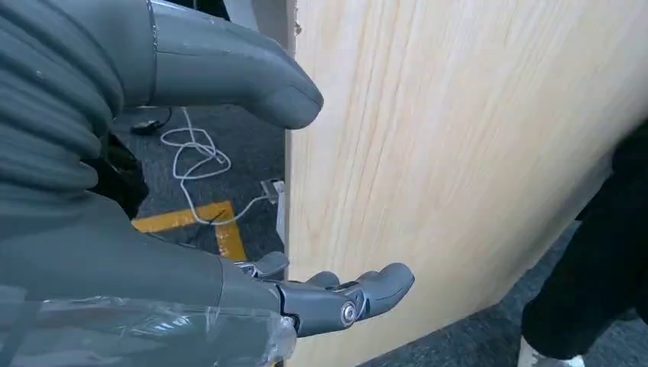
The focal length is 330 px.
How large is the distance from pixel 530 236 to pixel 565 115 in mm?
292

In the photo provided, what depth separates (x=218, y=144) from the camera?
117.0 centimetres

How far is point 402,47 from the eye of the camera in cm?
23.6

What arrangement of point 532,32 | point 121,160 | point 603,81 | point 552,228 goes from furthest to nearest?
point 552,228 > point 121,160 > point 603,81 > point 532,32

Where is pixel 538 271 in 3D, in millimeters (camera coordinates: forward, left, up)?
(911, -594, -237)

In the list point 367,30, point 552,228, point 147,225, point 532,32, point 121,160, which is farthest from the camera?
point 147,225

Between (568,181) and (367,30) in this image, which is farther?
(568,181)

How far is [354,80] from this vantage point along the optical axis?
237 millimetres

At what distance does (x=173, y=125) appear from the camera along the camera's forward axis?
121.7 centimetres

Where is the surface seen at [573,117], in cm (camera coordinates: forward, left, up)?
(39.1, -29.7, 8.2)

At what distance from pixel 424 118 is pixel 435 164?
0.07 m

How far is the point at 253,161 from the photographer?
1.13 metres

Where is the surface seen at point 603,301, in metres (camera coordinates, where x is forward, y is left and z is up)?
(0.494, -0.421, -0.175)

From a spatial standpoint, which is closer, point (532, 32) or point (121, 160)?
point (532, 32)

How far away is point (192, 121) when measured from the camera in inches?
49.09

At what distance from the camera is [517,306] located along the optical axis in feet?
2.70

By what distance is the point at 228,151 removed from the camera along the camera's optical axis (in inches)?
45.35

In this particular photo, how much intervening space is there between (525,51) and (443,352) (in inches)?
25.73

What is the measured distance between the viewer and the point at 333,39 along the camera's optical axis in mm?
211

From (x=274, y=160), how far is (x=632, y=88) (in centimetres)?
93.6

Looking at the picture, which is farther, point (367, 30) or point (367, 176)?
point (367, 176)

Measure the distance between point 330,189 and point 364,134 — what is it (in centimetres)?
5.9

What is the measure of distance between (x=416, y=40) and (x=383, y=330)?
0.53 m
